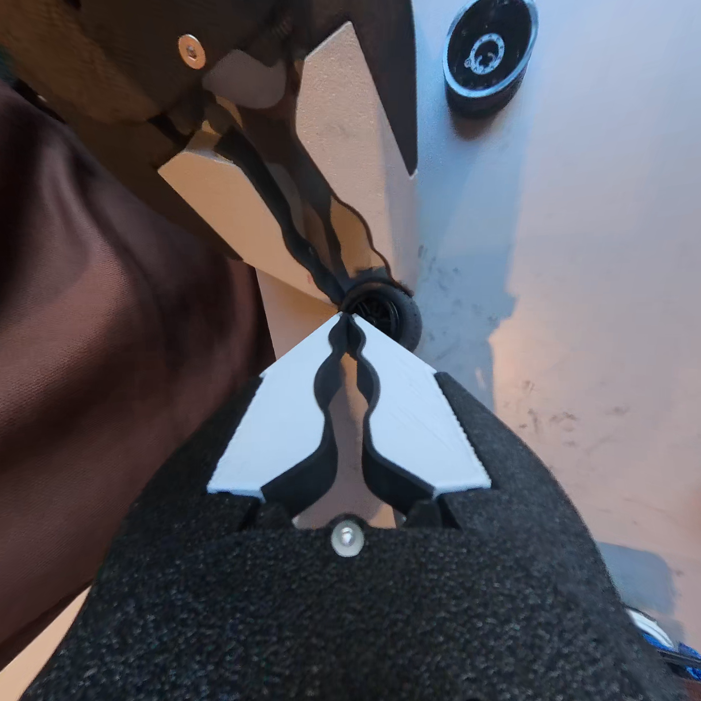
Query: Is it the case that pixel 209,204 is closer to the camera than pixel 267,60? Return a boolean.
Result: false
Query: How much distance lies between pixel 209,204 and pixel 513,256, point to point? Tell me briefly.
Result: Estimated: 12.9 cm.
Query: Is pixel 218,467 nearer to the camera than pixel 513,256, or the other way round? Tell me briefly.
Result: Pixel 218,467 is nearer the lens.
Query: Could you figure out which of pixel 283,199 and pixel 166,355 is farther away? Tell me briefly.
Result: Pixel 166,355, by depth.
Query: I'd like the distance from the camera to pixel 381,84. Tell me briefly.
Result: 7.8 cm or so.
